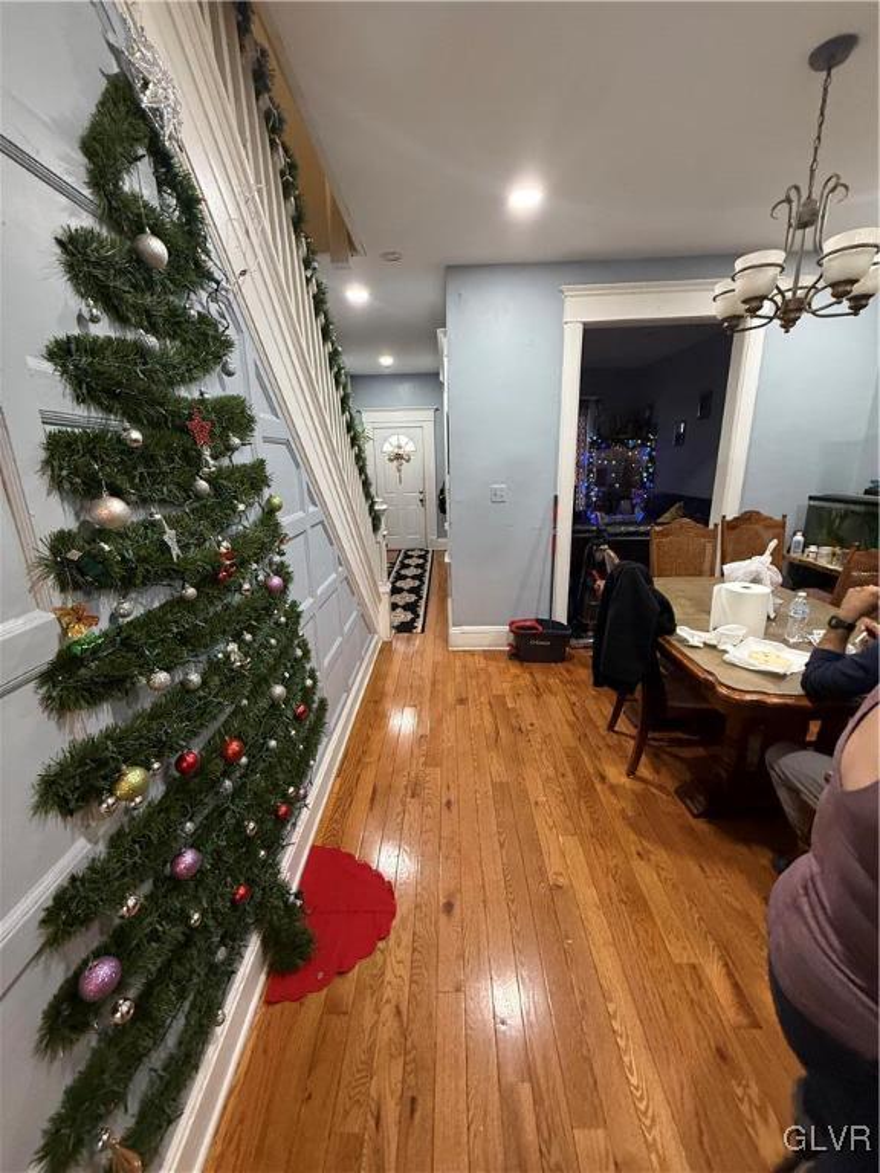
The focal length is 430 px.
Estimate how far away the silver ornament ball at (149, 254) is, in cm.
79.8
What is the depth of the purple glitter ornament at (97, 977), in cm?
65.6
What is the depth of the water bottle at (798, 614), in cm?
177.3
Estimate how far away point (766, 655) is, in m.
1.517
